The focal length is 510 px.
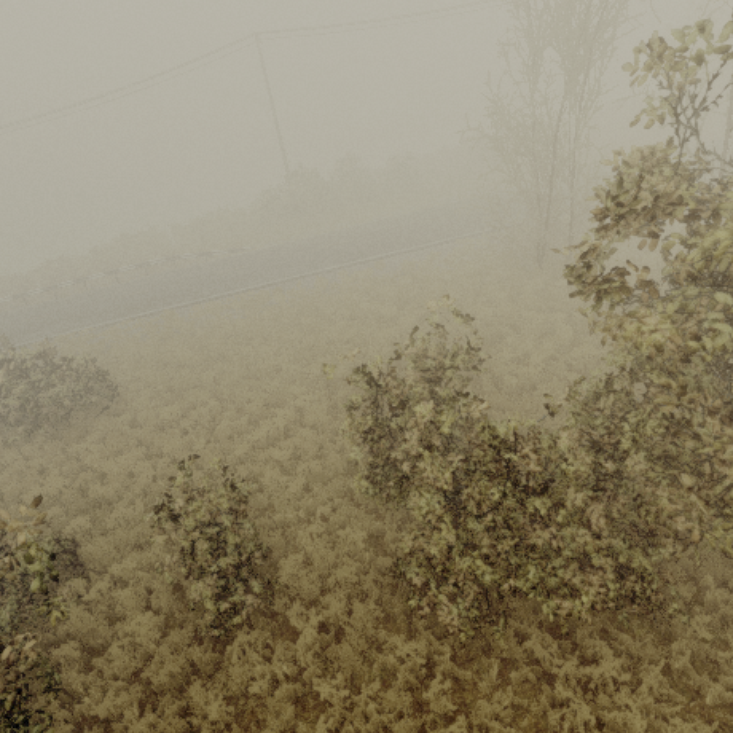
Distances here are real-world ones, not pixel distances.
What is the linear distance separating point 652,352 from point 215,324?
18.5 meters

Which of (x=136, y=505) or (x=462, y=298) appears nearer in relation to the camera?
(x=136, y=505)

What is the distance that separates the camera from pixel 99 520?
38.5 ft

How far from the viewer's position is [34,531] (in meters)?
5.05

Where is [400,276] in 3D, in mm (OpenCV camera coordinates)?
(1450, -4138, 23197)

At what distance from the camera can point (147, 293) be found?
27285 millimetres

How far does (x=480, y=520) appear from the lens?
7.40m

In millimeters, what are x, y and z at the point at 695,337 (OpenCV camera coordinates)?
(3506, -341, 5899)

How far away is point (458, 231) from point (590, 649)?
71.4 ft

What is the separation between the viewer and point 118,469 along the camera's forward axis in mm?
13506

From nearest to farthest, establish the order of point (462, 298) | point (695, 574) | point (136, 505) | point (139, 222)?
point (695, 574) → point (136, 505) → point (462, 298) → point (139, 222)

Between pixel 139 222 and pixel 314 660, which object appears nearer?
pixel 314 660

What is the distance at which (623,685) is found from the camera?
296 inches

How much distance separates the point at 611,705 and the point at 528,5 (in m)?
20.1

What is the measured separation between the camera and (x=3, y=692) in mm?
5823

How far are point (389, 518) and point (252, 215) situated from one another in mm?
32272

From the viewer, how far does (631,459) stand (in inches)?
279

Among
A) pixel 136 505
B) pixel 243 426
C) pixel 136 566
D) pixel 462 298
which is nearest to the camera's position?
pixel 136 566

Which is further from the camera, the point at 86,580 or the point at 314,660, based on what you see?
the point at 86,580

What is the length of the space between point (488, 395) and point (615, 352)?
6677 millimetres

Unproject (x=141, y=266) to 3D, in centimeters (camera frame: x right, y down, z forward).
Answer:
(-1448, -644, 3107)
